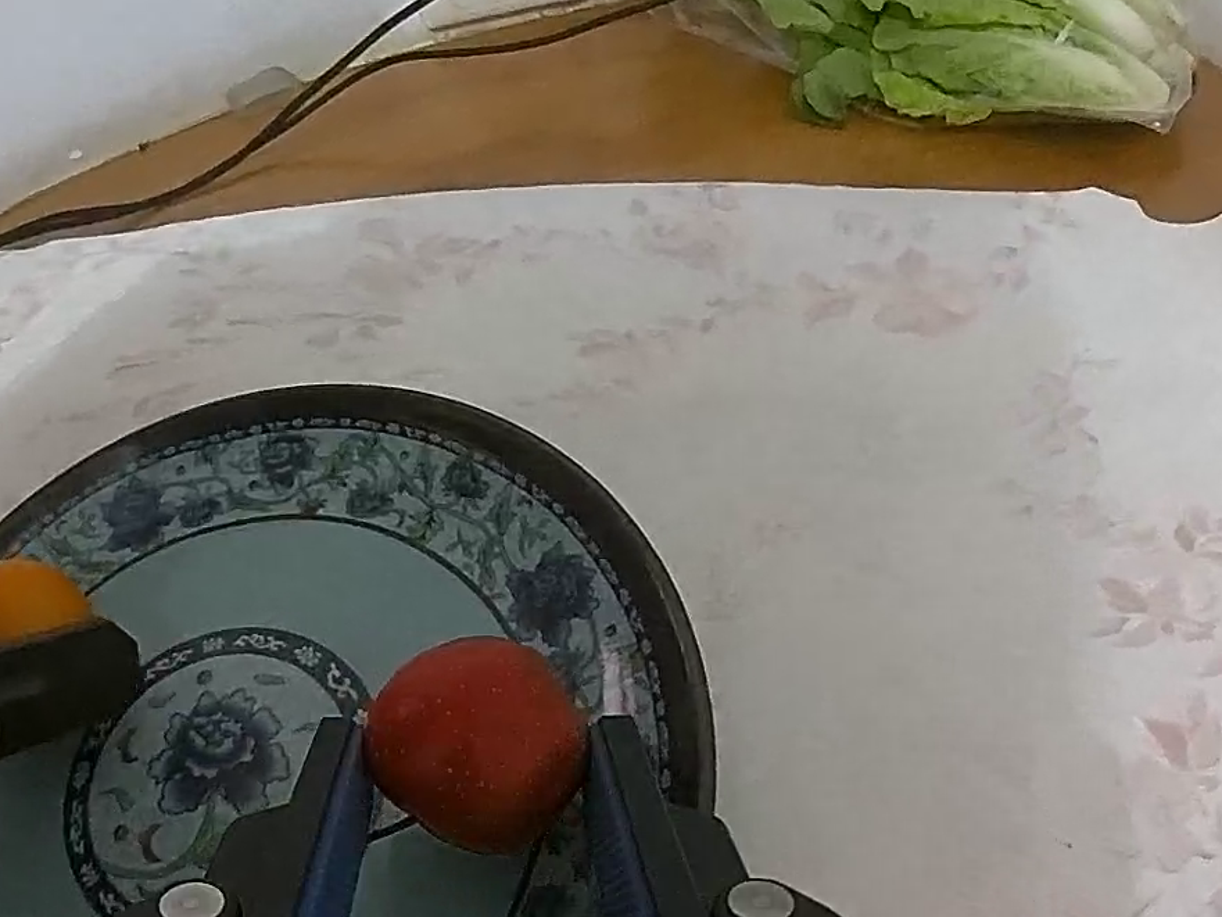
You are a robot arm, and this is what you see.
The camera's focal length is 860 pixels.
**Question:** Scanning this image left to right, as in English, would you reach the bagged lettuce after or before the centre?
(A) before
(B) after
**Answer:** B

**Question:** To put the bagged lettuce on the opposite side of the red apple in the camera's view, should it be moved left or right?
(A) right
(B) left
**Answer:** B

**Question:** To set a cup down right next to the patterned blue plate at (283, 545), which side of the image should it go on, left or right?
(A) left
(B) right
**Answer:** A

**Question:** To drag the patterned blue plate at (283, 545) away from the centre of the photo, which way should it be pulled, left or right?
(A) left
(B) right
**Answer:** A

